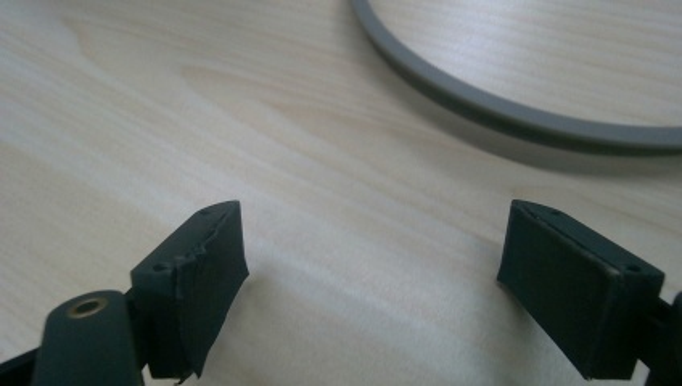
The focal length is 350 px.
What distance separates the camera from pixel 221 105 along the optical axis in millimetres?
144

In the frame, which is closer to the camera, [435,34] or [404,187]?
[404,187]

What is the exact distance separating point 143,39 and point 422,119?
0.460 feet

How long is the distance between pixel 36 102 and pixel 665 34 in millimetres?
276

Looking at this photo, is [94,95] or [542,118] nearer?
[542,118]

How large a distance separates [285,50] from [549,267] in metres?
0.14

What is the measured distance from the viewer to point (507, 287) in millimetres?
99

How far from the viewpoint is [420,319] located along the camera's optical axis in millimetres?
98

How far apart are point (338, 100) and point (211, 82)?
0.06 m

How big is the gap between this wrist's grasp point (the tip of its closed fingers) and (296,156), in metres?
0.04

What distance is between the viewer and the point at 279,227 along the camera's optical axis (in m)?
0.11

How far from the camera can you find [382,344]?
3.73 inches

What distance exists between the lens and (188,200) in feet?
0.40

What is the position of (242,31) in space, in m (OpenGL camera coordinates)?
(-0.048, 0.079, -0.169)

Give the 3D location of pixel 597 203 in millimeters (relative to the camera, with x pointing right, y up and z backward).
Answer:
(84, -3, -113)

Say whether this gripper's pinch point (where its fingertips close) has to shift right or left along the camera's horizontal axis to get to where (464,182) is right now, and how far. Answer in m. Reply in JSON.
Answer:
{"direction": "right", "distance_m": 0.033}

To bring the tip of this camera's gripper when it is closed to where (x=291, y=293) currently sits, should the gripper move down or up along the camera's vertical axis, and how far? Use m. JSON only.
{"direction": "down", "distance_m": 0.023}

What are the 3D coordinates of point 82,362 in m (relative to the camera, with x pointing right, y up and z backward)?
(-0.036, -0.023, -0.048)

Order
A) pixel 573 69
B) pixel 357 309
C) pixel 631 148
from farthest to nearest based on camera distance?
pixel 573 69 → pixel 631 148 → pixel 357 309

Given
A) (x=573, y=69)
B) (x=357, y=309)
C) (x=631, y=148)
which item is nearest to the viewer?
(x=357, y=309)

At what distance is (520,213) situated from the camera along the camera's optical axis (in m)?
0.08

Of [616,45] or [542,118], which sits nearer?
[542,118]

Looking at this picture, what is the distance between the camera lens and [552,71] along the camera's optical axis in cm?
14.5

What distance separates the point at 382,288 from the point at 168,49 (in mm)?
148

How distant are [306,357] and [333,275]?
0.02m

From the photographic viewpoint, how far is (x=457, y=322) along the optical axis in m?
0.10

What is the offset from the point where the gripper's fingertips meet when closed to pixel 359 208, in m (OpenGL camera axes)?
(-0.003, 0.002, -0.004)
